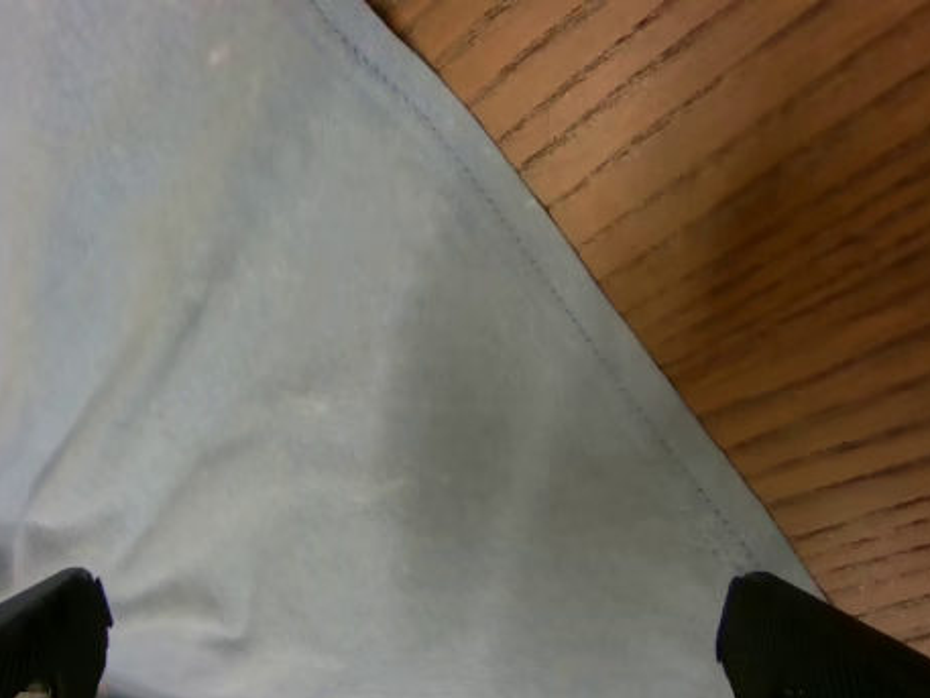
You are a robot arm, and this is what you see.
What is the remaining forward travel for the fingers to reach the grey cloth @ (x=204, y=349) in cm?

About 11 cm, forward only.

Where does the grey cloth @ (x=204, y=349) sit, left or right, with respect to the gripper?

Left, no doubt.

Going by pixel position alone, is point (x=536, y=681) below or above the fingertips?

Point (x=536, y=681) appears below the fingertips in the picture.

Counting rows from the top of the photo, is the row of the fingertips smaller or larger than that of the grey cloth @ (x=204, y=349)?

The row number is larger for the fingertips.

